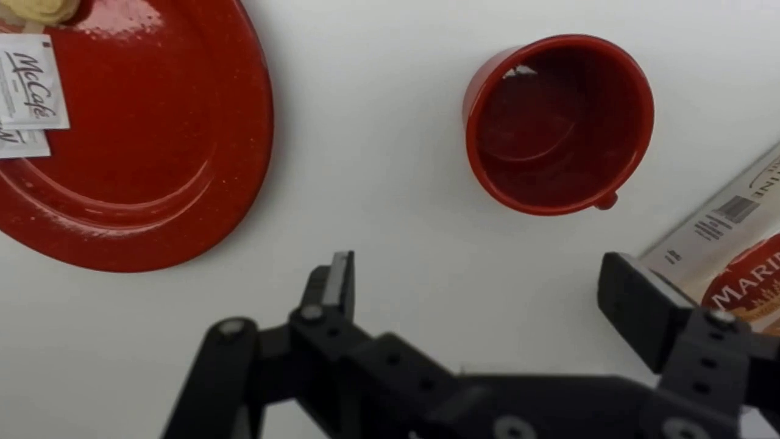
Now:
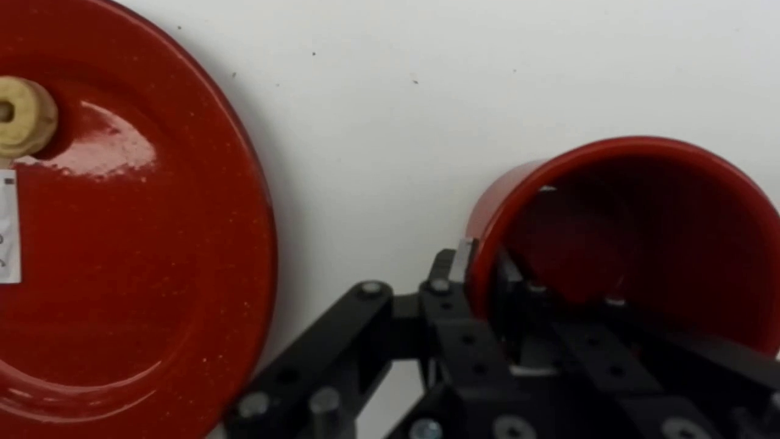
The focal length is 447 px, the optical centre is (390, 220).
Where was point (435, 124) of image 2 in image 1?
out of view
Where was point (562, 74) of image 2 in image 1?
out of view
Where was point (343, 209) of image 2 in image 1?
[319, 68]
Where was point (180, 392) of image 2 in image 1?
[208, 205]
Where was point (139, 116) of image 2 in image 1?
out of view
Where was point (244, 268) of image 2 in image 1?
[248, 113]
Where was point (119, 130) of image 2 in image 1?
[133, 1]
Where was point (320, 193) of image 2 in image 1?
[300, 55]
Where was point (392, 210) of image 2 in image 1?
[355, 68]
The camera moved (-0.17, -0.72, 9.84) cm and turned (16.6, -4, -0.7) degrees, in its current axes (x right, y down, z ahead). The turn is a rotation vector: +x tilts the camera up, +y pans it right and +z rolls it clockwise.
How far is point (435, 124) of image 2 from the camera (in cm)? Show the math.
Same point in image 1: out of view, so can't triangulate
Depth ≈ 22.5 cm
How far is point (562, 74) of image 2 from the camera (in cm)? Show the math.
Same point in image 1: out of view, so can't triangulate
Depth ≈ 21.6 cm
